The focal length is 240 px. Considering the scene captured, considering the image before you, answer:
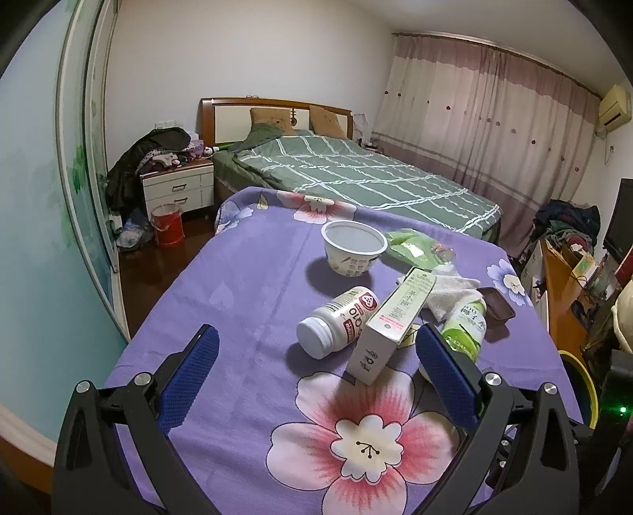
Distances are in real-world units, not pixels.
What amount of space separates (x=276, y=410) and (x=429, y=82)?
11.813 ft

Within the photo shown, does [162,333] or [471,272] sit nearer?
[162,333]

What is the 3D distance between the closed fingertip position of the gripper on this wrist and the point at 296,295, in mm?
167

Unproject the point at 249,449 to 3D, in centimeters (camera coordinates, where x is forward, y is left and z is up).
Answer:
(14.1, 4.9, -14.5)

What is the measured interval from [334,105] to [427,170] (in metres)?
1.461

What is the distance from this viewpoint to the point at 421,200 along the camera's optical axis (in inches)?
50.71

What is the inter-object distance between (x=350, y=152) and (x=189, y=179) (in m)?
1.554

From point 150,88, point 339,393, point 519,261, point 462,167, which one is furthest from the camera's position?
point 462,167

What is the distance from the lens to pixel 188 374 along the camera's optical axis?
3.01 inches

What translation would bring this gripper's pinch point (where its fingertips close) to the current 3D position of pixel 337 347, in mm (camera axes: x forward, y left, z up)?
(84, -22, -45)

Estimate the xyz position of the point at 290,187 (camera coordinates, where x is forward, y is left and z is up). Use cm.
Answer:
(117.9, 11.4, 36.5)

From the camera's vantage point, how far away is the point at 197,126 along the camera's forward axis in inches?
68.03

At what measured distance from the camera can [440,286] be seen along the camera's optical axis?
306mm

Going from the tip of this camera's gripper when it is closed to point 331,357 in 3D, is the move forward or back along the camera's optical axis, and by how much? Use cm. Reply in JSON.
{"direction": "forward", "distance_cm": 9.8}

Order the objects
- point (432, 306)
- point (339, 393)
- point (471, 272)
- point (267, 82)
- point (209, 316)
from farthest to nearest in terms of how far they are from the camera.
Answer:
point (267, 82)
point (471, 272)
point (432, 306)
point (209, 316)
point (339, 393)

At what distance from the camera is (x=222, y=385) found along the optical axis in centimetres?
18.5

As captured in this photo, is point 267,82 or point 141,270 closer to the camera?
point 141,270

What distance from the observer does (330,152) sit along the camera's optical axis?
2100mm

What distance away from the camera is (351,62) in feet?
7.395

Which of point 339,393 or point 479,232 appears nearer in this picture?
point 339,393

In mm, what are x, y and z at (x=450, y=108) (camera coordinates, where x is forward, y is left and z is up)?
(2260, -1724, 1919)

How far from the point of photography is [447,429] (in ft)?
0.540

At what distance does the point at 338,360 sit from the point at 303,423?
0.252 feet

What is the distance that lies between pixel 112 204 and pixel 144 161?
1.285 feet

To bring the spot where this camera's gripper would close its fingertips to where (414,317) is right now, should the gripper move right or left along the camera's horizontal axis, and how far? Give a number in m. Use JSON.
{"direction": "right", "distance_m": 0.084}

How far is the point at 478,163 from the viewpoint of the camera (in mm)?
2274

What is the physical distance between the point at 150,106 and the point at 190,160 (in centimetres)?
65.4
